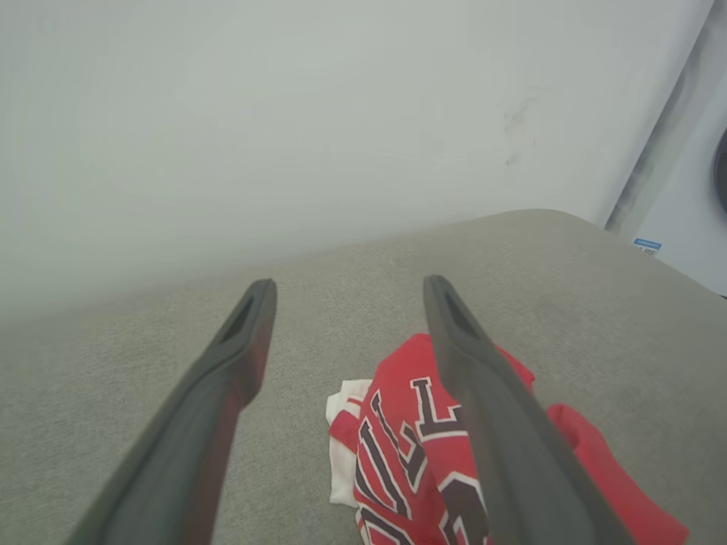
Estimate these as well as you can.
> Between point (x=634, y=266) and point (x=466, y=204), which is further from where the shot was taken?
point (x=466, y=204)
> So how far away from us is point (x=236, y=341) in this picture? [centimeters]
8.0
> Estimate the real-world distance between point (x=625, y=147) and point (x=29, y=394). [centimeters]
124.2
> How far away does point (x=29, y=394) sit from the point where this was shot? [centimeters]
29.3
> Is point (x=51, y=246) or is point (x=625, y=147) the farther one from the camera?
point (x=625, y=147)
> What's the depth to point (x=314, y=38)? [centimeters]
48.5
